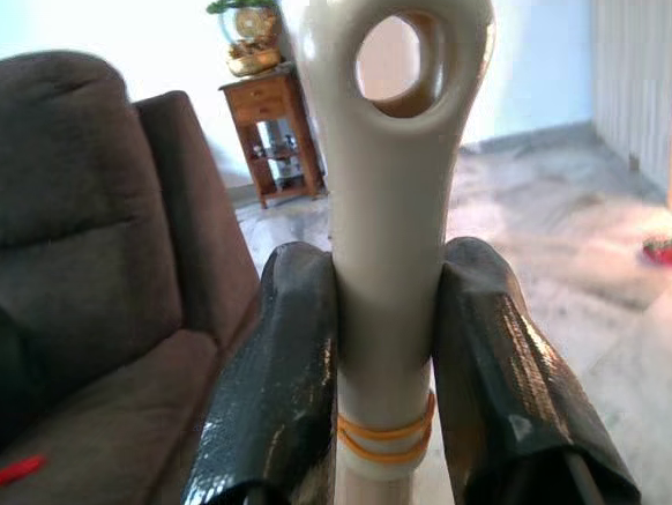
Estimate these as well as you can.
(1) Work out how far the spot at pixel (395, 158) is from the camera's viewpoint. Report lengths in inches.
Solution: 2.6 in
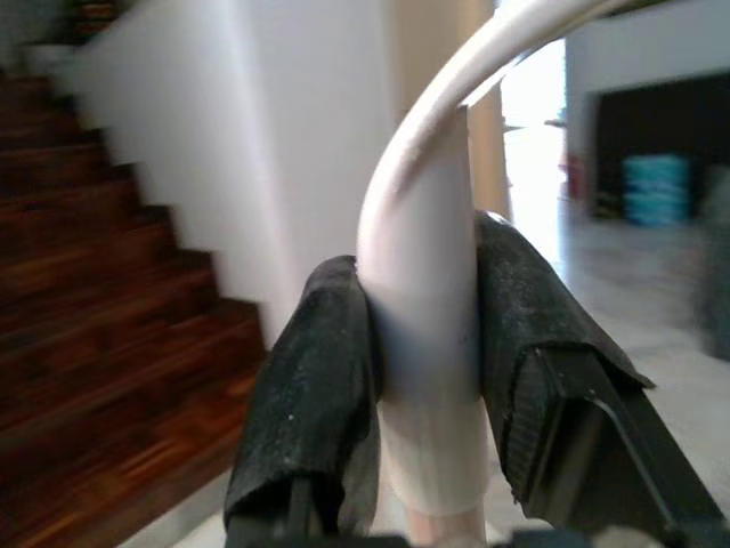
(2) Work out how far the spot at pixel (407, 209) is from the camera's viewpoint. Report lengths in inches.
Solution: 2.7 in
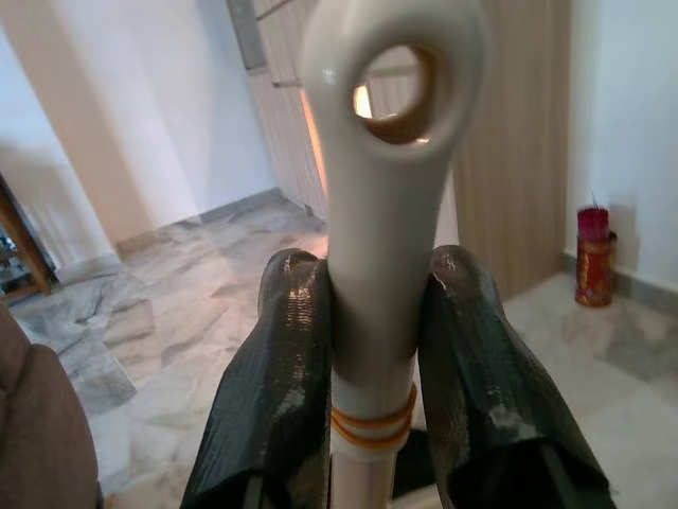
(3) Work out how far the spot at pixel (608, 233) is from the camera's viewpoint. Report lengths in inches.
Solution: 43.5 in
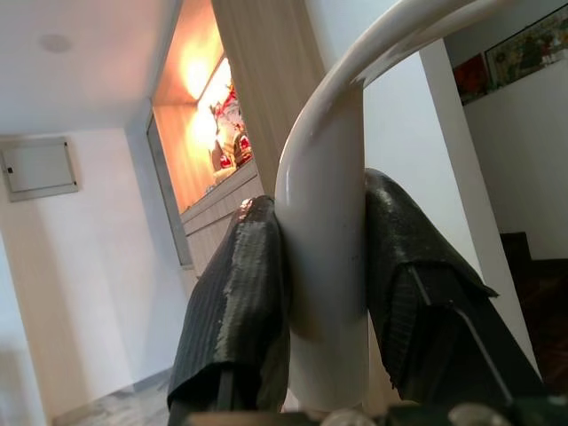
(4) Work out how far the spot at pixel (370, 222) is from the camera's viewpoint. Report lengths in inches.
Solution: 3.0 in
